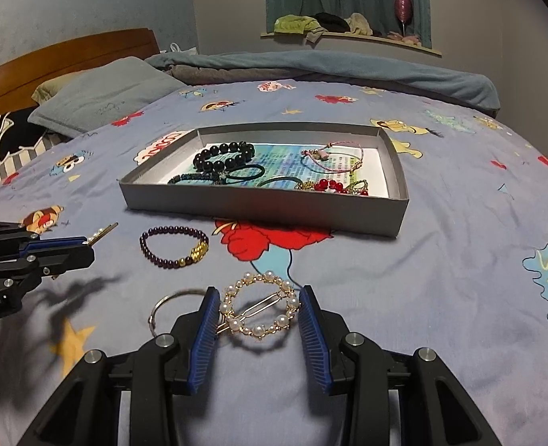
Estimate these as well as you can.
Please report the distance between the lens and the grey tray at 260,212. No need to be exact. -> 8 inches
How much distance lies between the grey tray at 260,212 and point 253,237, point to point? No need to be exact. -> 1 inch
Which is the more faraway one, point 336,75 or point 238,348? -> point 336,75
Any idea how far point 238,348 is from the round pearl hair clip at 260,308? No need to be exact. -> 1 inch
